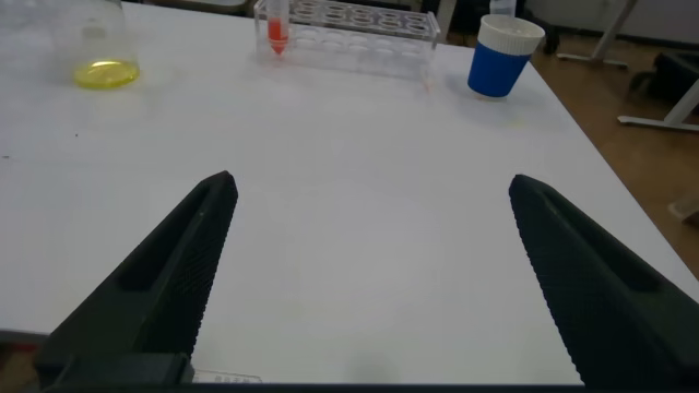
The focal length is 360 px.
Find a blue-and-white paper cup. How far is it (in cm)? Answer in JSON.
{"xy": [510, 36], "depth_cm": 41.4}
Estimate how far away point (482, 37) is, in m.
0.446
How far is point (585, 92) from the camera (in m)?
2.323
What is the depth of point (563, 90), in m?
2.313
